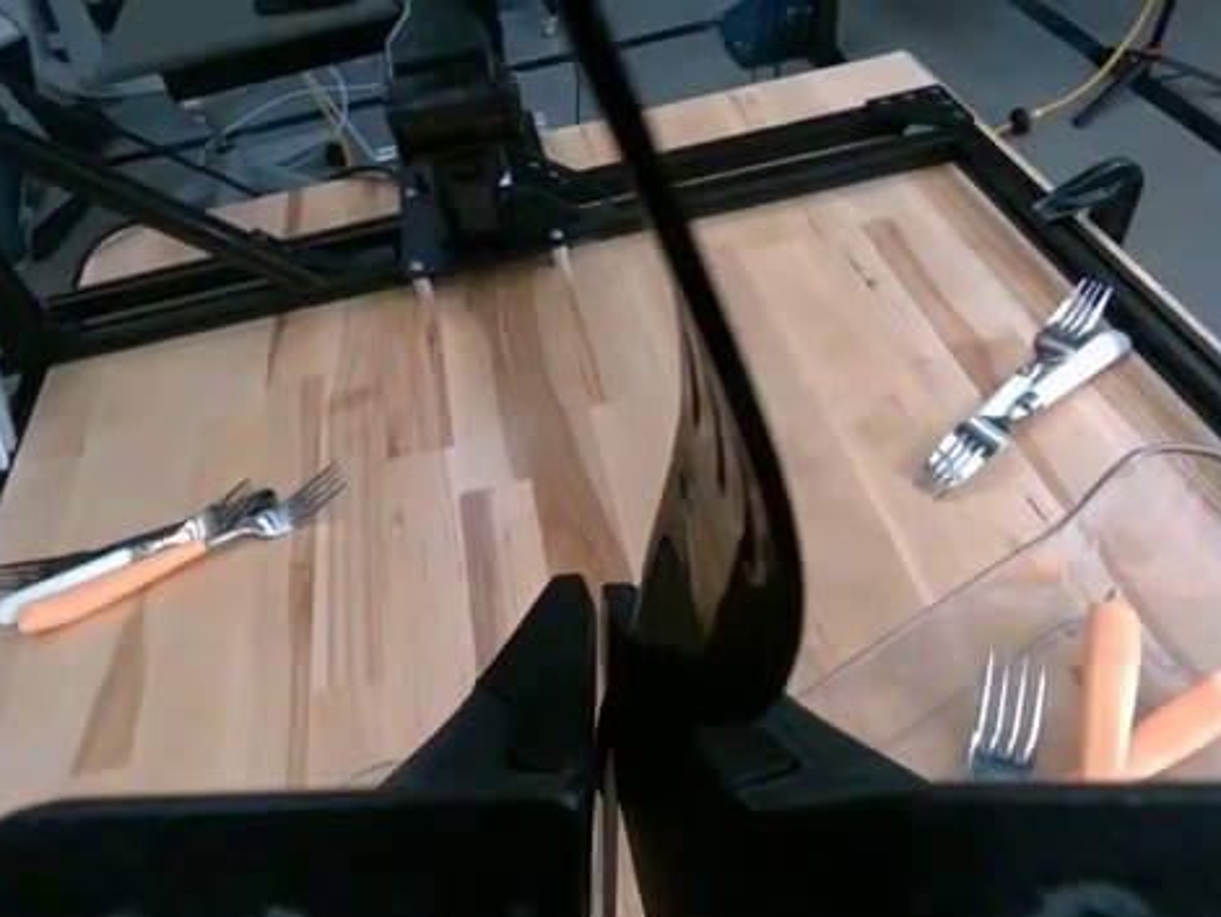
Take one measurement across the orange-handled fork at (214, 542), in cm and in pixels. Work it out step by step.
Real span: about 20.2 cm
Opposite edges: (24, 631), (344, 482)
Span in the image = sqrt((344 - 24)^2 + (631 - 482)^2) = 353 px
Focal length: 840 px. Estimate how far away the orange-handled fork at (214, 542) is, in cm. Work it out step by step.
Depth = focal length * real span / span in the image = 840 * 20.2 / 353 = 48.1 cm
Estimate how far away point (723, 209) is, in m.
0.642
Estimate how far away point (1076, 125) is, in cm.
208.2
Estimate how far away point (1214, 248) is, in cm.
173.0
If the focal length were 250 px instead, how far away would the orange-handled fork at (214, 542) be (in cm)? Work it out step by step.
Depth = focal length * real span / span in the image = 250 * 20.2 / 353 = 14.3 cm
